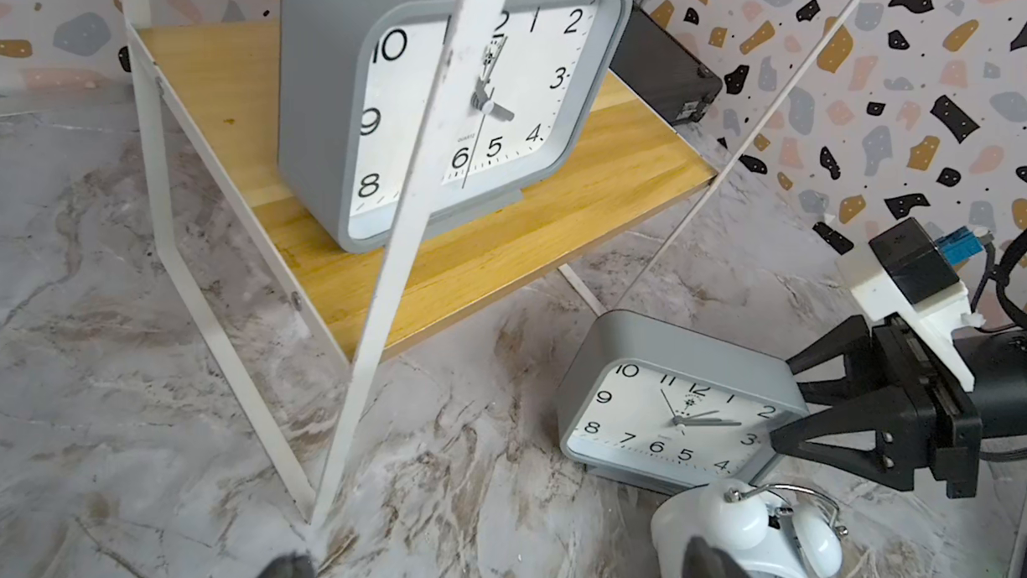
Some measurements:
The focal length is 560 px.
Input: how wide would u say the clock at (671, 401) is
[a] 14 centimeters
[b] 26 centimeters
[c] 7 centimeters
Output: a
